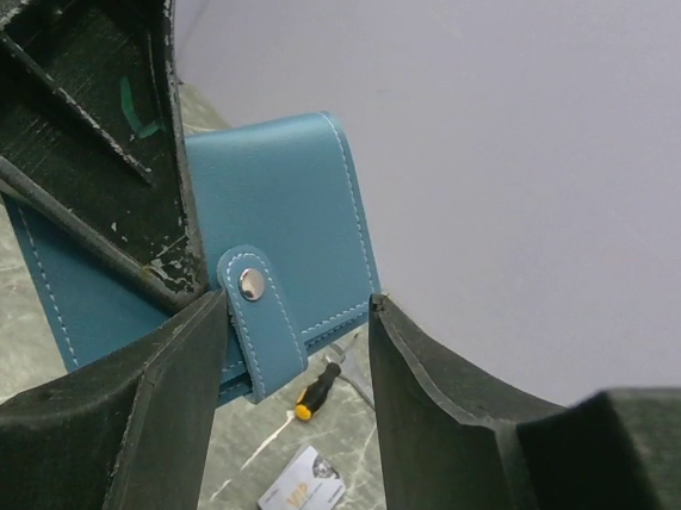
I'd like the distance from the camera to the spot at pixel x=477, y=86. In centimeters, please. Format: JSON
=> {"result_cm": 62.5}
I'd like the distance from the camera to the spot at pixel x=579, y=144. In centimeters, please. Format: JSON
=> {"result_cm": 59.2}
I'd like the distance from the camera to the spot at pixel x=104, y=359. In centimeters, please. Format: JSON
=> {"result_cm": 9.3}
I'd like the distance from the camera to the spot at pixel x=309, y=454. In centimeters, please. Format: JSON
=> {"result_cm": 51.6}
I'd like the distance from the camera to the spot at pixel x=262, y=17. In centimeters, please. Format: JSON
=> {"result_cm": 73.9}
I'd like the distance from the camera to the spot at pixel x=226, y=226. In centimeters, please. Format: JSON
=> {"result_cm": 15.4}
